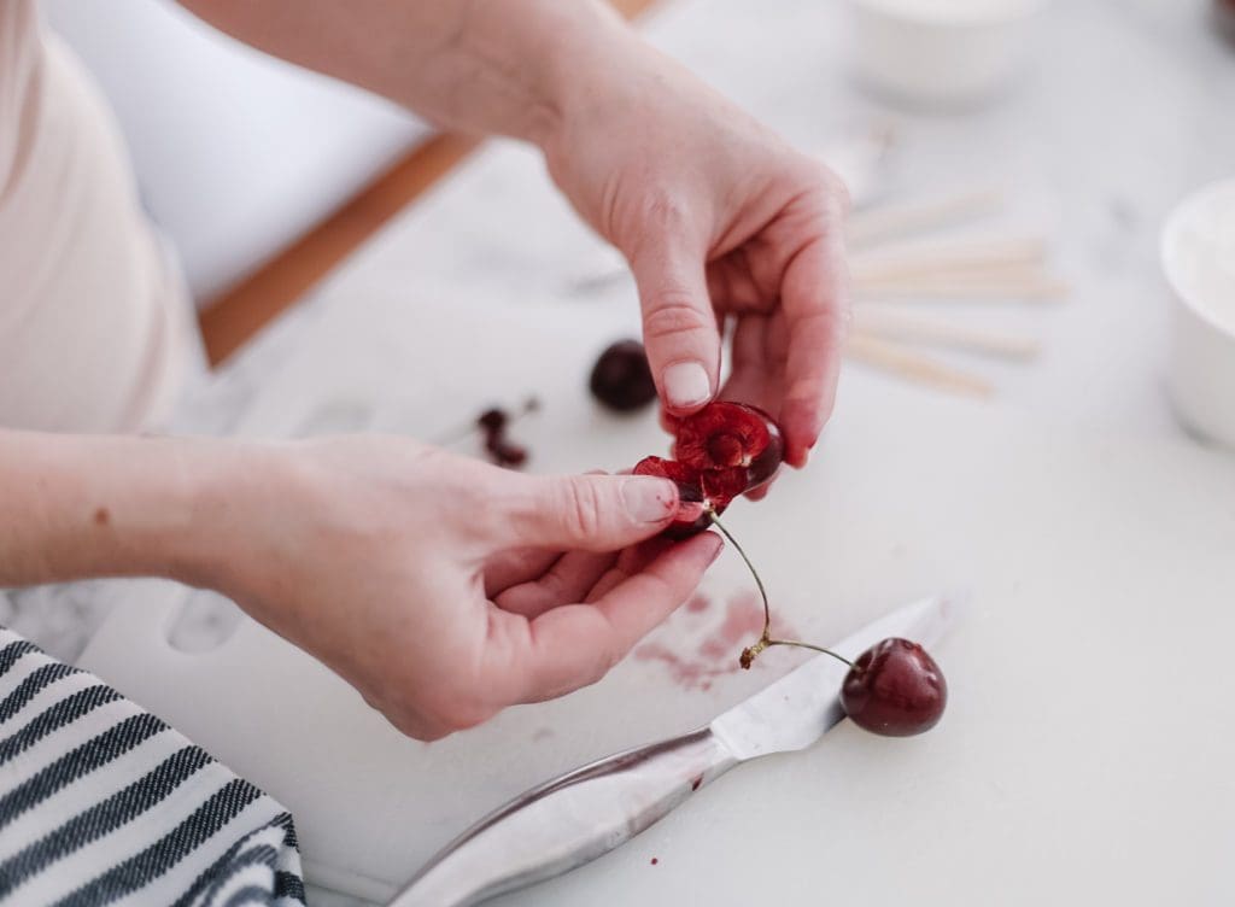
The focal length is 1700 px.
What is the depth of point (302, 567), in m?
0.335
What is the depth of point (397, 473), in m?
0.339
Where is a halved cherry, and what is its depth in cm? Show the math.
Position in the image: (731, 442)
Edges: (677, 431), (783, 452)
Span in the image = √((783 − 677)² + (452 − 431)²) = 108 px
Physical span ≈ 2.5 cm
Distance = focal length × physical span / span in the image = 1700 × 2.5 / 108 = 39.4 cm
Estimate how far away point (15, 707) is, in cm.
36.5
